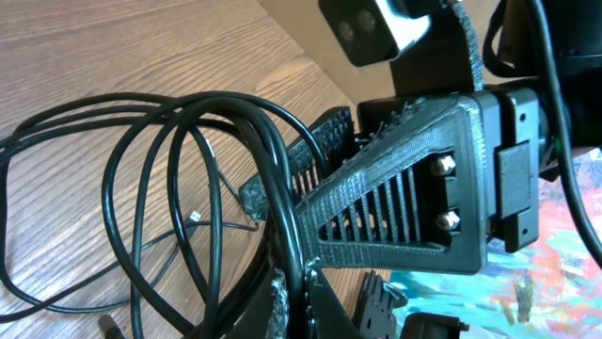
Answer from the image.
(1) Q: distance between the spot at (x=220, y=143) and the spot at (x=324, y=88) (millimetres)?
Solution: 366
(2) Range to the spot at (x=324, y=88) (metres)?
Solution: 0.752
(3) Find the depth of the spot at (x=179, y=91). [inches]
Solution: 18.6
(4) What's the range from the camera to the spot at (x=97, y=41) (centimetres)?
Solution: 42.5
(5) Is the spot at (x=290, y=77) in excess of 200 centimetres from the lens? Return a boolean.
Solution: false
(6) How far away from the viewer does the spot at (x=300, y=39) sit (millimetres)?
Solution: 761
